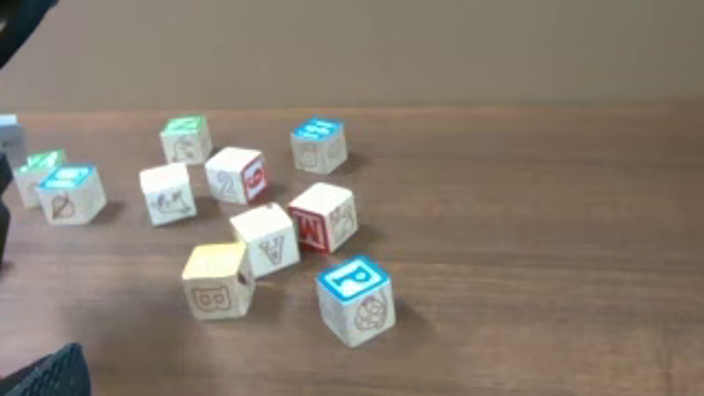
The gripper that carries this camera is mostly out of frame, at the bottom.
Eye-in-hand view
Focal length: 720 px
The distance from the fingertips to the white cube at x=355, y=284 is 11.0 inches.
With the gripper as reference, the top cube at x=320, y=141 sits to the left.
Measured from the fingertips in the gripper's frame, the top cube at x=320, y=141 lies 3.4 inches to the left, 6.1 inches down and 15.9 inches forward.
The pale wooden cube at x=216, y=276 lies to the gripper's left.
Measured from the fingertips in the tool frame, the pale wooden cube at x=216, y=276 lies 4.7 inches to the left, 6.3 inches down and 9.6 inches forward.
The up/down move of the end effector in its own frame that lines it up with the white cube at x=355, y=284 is 6.1 inches down.
